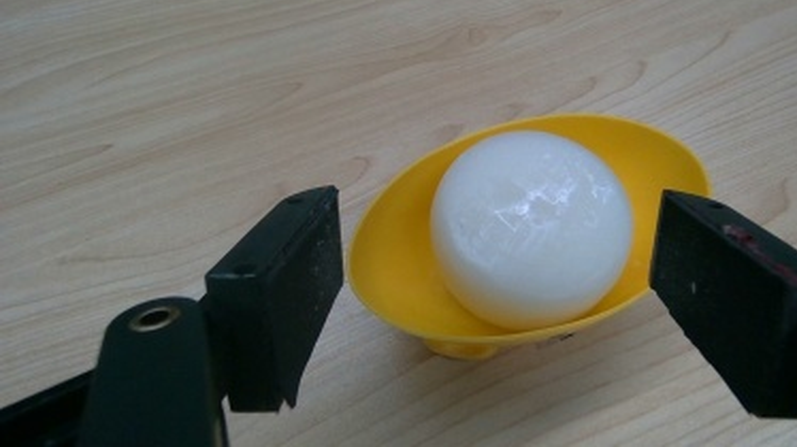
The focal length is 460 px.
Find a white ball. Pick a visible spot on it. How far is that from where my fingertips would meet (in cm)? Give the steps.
Where the fingertips would meet: at (491, 222), depth ≈ 11.4 cm
White ball: at (531, 224), depth ≈ 14.0 cm
Forward = object depth − fingertip depth = 14.0 − 11.4 = 2.6 cm
Right of the fingertips ≈ 1.4 cm
Down from the fingertips ≈ 0.2 cm
Distance = √(forward² + right² + down²) = √(2.6² + 1.4² + 0.2²) = 3.0 cm
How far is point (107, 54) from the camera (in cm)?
26.4
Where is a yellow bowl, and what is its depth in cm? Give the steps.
Pixel: (393, 267)
Edges: (352, 282), (706, 177)
Apparent size = √((706 − 352)² + (282 − 177)²) = 369 px
Real size ≈ 12.6 cm
Depth = focal length × real size ÷ apparent size = 460 × 12.6 ÷ 369 = 15.7 cm
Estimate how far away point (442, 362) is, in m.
0.182
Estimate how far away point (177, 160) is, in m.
0.228
